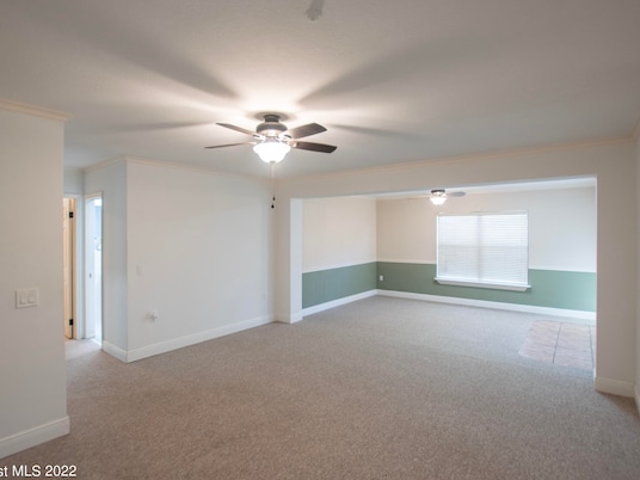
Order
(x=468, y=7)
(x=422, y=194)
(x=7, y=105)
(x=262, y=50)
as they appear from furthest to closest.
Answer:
1. (x=422, y=194)
2. (x=7, y=105)
3. (x=262, y=50)
4. (x=468, y=7)

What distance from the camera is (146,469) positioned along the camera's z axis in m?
2.23

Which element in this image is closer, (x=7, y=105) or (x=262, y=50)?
(x=262, y=50)

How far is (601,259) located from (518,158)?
4.17ft

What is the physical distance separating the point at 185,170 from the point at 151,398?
109 inches

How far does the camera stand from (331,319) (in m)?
6.18

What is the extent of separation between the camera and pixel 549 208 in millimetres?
6577

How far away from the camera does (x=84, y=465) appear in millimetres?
2261

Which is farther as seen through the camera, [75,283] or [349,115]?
[75,283]

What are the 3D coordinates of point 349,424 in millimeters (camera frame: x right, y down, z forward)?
(231, 1487, 2821)

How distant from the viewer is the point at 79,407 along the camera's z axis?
2986 millimetres

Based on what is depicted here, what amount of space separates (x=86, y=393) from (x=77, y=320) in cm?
215

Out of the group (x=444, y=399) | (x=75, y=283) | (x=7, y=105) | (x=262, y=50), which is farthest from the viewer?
(x=75, y=283)

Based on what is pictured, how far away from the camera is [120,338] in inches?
163

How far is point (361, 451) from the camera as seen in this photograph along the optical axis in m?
2.47

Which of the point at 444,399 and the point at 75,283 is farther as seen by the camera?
the point at 75,283

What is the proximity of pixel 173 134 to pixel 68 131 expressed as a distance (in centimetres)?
89

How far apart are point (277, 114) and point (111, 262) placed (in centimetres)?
309

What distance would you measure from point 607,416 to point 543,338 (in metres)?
2.35

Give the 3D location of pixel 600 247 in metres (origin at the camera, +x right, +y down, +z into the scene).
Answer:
(2.72, 0.08, 3.51)

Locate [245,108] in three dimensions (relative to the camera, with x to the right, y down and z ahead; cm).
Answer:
(-54, -95, 248)

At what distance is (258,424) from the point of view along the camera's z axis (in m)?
2.79

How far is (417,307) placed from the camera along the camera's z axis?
724 cm
